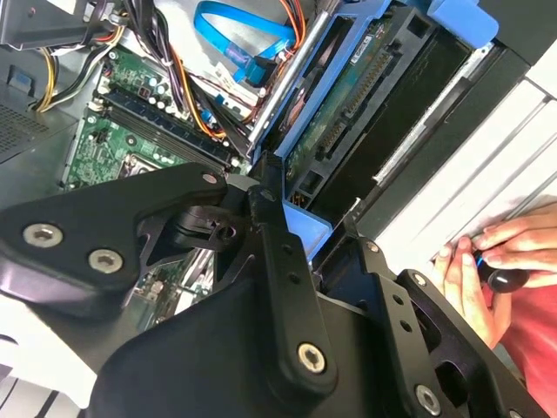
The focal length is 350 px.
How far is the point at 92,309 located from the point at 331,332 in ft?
0.173

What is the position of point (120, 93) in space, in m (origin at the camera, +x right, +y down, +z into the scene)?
(-0.153, -0.110, 0.334)

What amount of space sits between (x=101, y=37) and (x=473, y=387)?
346mm

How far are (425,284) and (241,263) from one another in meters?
0.066

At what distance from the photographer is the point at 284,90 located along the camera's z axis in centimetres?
21.1

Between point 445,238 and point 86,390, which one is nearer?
point 86,390

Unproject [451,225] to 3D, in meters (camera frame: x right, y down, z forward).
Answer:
(0.219, 0.024, 0.432)

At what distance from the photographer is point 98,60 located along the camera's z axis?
32.4 cm

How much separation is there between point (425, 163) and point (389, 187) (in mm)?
25

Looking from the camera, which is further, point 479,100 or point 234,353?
point 479,100

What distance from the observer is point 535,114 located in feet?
1.185

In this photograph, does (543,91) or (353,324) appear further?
(543,91)

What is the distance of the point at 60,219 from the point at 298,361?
2.20 inches

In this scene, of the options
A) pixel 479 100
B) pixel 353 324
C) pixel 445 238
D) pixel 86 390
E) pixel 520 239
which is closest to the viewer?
pixel 86 390

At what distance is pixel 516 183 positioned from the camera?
0.401 metres

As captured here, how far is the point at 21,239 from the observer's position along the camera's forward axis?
6.3 cm

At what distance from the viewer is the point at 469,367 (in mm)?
95

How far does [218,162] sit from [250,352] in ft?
1.017

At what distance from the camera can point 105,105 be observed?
0.339 meters

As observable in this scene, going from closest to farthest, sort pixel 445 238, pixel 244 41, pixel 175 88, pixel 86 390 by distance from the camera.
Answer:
pixel 86 390, pixel 175 88, pixel 244 41, pixel 445 238

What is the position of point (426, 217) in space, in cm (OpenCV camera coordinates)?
(18.5, 1.4, 42.8)

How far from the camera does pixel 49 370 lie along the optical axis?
0.065 m

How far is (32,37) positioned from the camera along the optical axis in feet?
0.693
